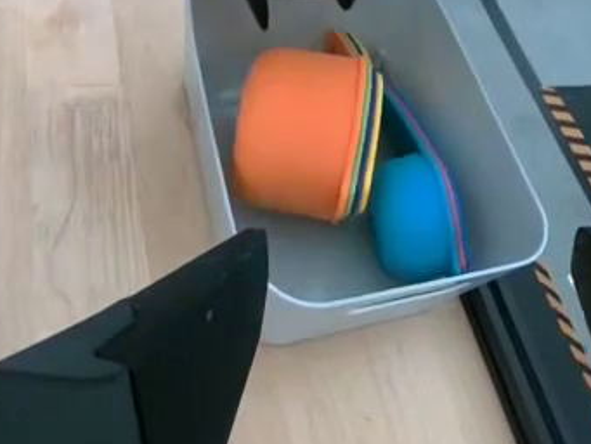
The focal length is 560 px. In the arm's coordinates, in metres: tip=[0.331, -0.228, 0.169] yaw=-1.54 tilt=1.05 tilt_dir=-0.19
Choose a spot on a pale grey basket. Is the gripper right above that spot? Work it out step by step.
Pale grey basket: pixel (226, 45)
Spot straight below the gripper: (245, 430)
Error right in the picture ~ -0.041 m
Error up in the picture ~ 0.195 m
Picture right, in the arm's axes = (cos(yaw), sin(yaw)) = (cos(-1.54), sin(-1.54)) = (0.031, -1.000)
Picture up, in the arm's axes = (-sin(yaw), cos(yaw)) = (1.000, 0.031)
Move = error right * picture right + error up * picture up = -0.041 * (0.031, -1.000) + 0.195 * (1.000, 0.031) = (0.194, 0.047) m
New position = tip + move = (0.331, -0.228) + (0.194, 0.047) = (0.525, -0.181) m
Length of the move = sqrt(0.194**2 + 0.047**2) = 0.200 m
Lined up (within 0.02 m)? 0.200 >= 0.02, so no
